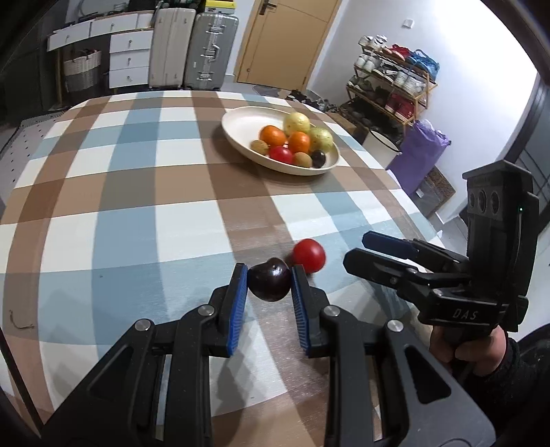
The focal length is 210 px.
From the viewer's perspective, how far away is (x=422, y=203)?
1.224 metres

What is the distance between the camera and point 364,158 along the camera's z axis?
424 mm

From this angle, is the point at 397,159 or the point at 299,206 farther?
the point at 397,159

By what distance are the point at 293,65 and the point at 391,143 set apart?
158.8 centimetres

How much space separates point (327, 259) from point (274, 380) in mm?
131

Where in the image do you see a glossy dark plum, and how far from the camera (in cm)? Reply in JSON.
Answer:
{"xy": [268, 284], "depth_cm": 11.8}

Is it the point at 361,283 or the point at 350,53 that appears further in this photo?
the point at 350,53

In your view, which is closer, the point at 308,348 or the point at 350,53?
the point at 308,348

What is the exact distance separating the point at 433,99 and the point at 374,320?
67.09 inches

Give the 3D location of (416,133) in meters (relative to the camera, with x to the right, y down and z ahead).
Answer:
(0.947, -0.529, 1.043)

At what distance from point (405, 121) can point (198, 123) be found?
1.433 meters

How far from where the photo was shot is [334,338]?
2.60 inches

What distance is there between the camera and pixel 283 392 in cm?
11.6

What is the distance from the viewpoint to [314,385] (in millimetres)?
124

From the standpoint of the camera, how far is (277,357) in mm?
136

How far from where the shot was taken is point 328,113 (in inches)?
57.99

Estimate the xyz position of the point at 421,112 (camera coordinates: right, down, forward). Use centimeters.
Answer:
(115.0, -78.1, 115.0)

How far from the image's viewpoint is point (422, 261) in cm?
16.9
